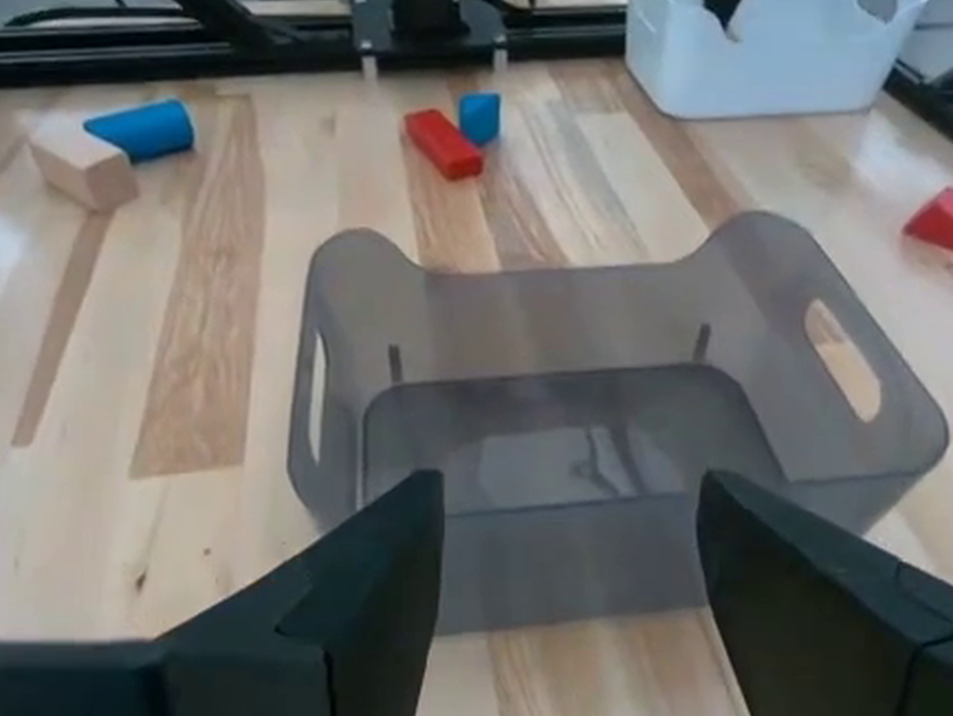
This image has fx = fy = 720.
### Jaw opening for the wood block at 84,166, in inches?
about 1.4 inches

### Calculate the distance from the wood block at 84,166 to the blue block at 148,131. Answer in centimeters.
about 5.9 centimeters

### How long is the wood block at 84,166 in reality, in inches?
about 2.8 inches

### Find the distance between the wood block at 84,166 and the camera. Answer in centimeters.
about 40.9 centimeters

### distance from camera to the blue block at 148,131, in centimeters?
about 45.4 centimeters

